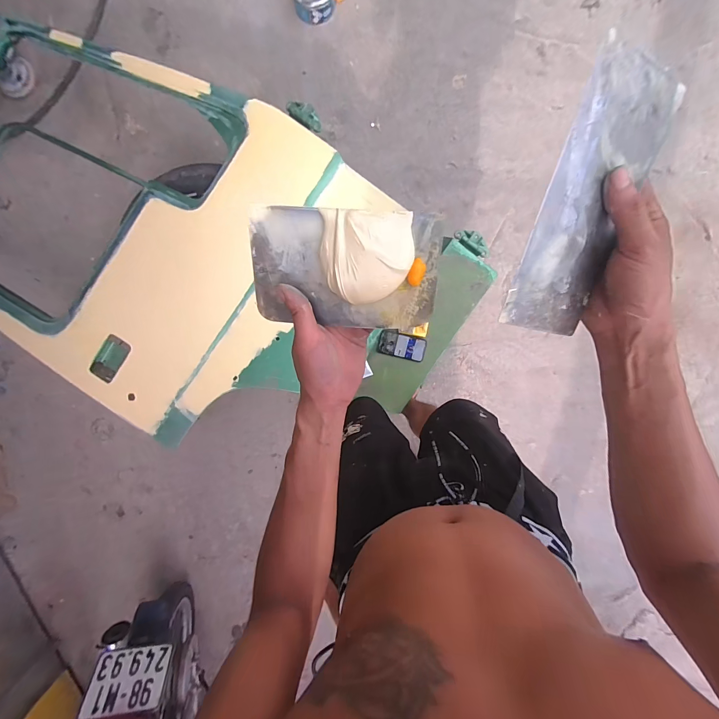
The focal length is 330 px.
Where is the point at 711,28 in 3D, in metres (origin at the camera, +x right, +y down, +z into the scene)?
(1.285, -1.210, 1.205)

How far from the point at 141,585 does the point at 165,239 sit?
140.2 centimetres

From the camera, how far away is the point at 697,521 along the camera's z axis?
28.6 cm

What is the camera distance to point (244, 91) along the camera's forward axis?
1.252 m

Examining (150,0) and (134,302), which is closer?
(134,302)

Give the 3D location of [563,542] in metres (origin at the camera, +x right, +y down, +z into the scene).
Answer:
(0.280, 0.251, 0.453)

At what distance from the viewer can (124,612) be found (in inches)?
53.63

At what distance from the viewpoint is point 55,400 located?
1.343m

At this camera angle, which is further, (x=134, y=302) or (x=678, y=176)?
(x=678, y=176)

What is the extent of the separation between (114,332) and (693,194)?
2.133 m

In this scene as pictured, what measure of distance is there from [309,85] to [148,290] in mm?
956

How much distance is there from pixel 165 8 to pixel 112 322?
1.179m

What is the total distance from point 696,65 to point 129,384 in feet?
7.516

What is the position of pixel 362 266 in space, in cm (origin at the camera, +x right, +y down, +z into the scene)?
(0.3, -8.0, 28.5)

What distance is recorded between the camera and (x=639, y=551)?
0.325m

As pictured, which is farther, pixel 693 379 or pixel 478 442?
pixel 693 379

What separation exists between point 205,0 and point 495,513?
6.092ft

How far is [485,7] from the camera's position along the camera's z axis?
119.6 centimetres

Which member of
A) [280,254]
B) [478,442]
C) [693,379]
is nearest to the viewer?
[280,254]

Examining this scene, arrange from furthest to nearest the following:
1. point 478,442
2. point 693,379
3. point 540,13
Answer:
1. point 693,379
2. point 540,13
3. point 478,442

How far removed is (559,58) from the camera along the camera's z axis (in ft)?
3.909

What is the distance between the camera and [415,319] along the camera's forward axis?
0.322m

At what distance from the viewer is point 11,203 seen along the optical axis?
128.2cm
